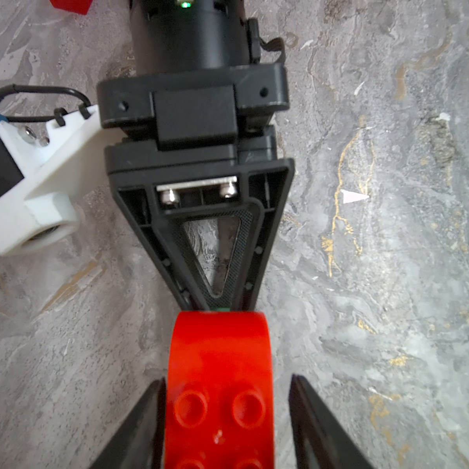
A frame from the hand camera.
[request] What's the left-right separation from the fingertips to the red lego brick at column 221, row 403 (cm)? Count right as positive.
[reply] -0.2
